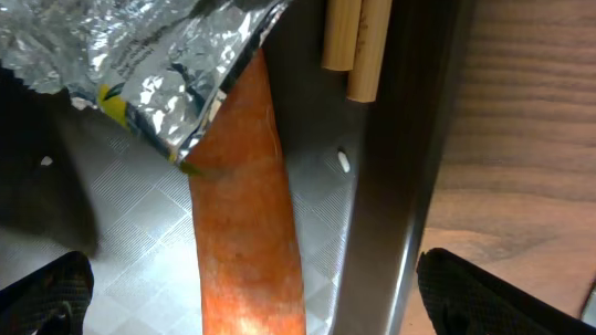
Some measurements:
<question>What's the left/right, up/down, in/out move that gets the jaws onto the carrot at pixel <244, 222>?
A. left: 0 cm, up: 2 cm, back: 1 cm
B. left: 0 cm, down: 2 cm, back: 1 cm</question>
<answer>A</answer>
